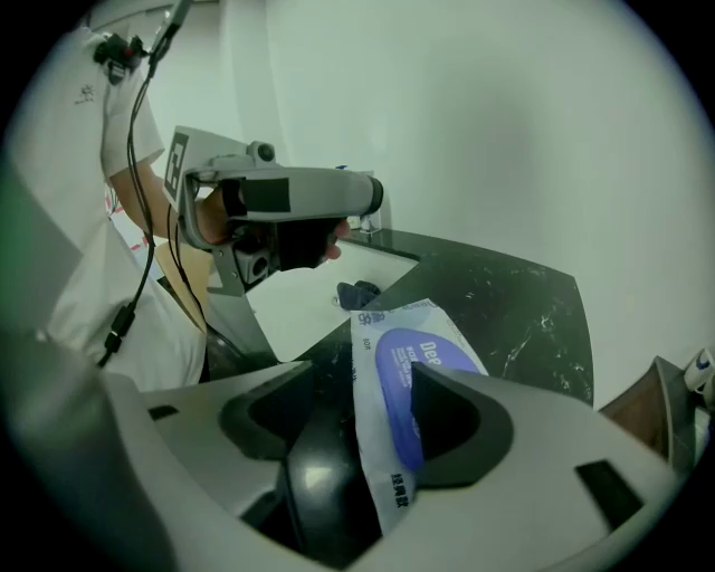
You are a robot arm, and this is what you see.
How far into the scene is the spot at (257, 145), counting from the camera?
4.5 inches.
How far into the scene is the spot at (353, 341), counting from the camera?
6.5 inches.
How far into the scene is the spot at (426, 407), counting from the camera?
2.8 inches.
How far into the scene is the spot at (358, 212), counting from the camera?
3.6 inches.
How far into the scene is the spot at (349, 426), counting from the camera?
4.6 inches.
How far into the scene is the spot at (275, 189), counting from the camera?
3.2 inches.
